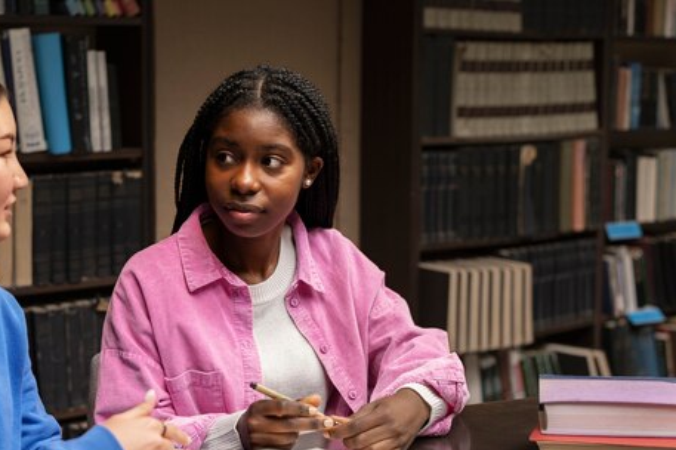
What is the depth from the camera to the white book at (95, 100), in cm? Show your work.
Edge pixels: (91, 49), (96, 152)
Actual size across the view ~ 28.0 cm
Size in the image = sqrt((96 - 91)**2 + (152 - 49)**2) = 103 px
Focal length ~ 1180 px
Distance = focal length * actual size / size in the image = 1180 * 28.0 / 103 = 320.8 cm
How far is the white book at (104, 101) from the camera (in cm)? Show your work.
Edge pixels: (101, 50), (107, 152)
Actual size across the view ~ 27.8 cm
Size in the image = sqrt((107 - 101)**2 + (152 - 50)**2) = 102 px
Distance = focal length * actual size / size in the image = 1180 * 27.8 / 102 = 321.6 cm
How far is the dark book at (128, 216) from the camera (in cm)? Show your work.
Edge pixels: (115, 173), (117, 272)
Actual size across the view ~ 27.7 cm
Size in the image = sqrt((117 - 115)**2 + (272 - 173)**2) = 99 px
Distance = focal length * actual size / size in the image = 1180 * 27.7 / 99 = 330.2 cm
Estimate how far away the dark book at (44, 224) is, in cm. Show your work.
Edge pixels: (45, 177), (44, 284)
Actual size across the view ~ 28.7 cm
Size in the image = sqrt((45 - 44)**2 + (284 - 177)**2) = 107 px
Distance = focal length * actual size / size in the image = 1180 * 28.7 / 107 = 316.5 cm
